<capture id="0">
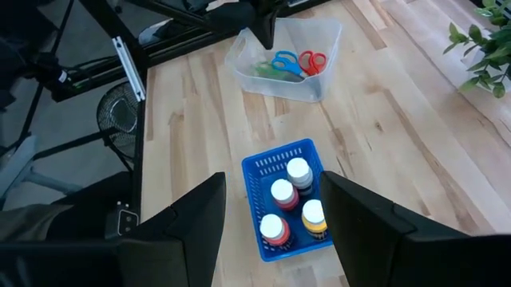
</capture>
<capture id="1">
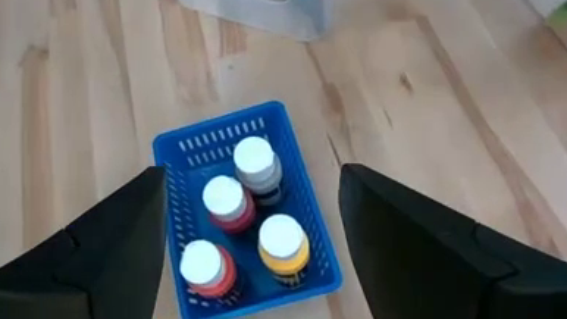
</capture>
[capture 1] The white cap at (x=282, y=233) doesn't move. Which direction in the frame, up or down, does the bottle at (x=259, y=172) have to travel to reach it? down
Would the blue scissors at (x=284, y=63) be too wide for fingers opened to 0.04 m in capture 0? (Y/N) Y
